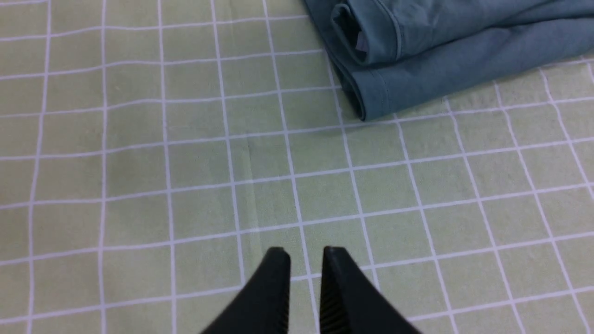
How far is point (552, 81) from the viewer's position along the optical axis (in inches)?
14.98

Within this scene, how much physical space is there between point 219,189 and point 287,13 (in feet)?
0.594

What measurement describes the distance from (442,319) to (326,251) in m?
0.222

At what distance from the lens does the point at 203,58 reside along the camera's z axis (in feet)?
1.198

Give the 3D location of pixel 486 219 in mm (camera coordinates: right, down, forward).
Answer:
(146, 37, 327)

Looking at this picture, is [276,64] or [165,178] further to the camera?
[276,64]

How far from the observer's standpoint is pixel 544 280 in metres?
0.312

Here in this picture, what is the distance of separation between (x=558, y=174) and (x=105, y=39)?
399 millimetres

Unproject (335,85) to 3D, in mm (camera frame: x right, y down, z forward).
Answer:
(32, -75, 363)

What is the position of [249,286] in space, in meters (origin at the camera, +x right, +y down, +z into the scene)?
(-0.011, 0.025, 0.092)

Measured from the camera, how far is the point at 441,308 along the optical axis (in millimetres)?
300

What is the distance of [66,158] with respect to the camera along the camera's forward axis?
322 mm

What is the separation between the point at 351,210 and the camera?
322 mm

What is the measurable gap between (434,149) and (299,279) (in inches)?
6.08

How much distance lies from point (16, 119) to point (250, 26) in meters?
0.206

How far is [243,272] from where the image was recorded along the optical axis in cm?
30.0

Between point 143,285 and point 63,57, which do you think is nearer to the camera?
point 143,285

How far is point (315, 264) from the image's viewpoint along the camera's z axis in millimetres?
305

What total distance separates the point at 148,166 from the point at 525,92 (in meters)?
0.328

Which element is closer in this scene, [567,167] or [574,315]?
[574,315]

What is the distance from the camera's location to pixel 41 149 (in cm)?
32.3
